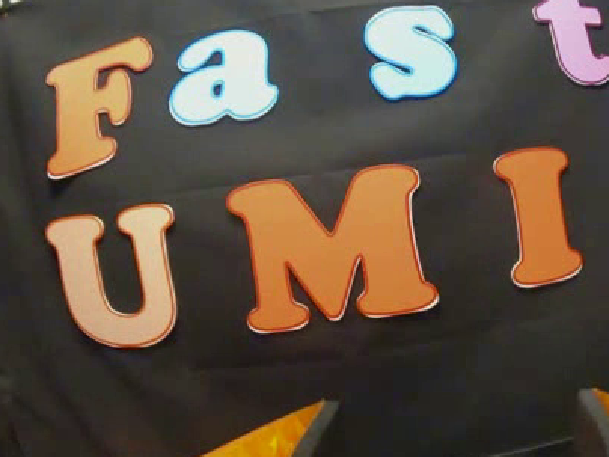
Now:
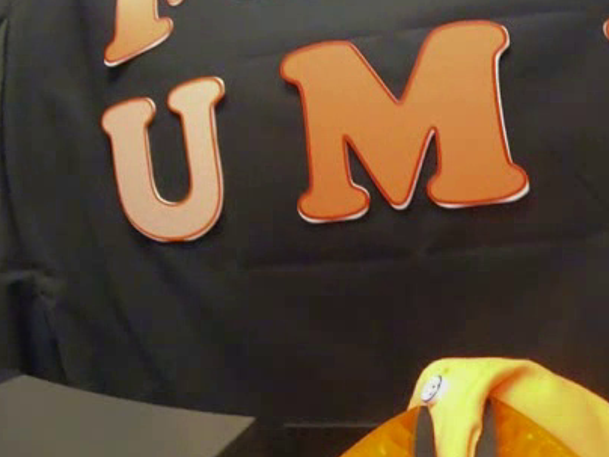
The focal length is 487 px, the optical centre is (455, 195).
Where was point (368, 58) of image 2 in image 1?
[303, 195]
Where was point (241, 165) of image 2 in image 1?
[192, 284]
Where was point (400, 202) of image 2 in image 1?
[335, 316]
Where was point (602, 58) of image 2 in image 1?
[492, 190]
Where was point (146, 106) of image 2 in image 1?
[94, 224]
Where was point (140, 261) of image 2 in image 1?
[91, 363]
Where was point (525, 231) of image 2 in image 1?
[435, 331]
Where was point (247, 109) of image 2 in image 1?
[195, 235]
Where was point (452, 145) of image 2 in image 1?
[376, 269]
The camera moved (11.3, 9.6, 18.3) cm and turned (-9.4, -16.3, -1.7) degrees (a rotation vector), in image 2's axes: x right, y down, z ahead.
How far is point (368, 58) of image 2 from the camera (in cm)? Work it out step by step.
In image 1: (303, 195)
Lens distortion: too large to triangulate
Depth by eye: about 77.6 cm
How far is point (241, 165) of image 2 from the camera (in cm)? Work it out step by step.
In image 1: (192, 284)
Lens distortion: too large to triangulate
Depth by eye: about 79.4 cm
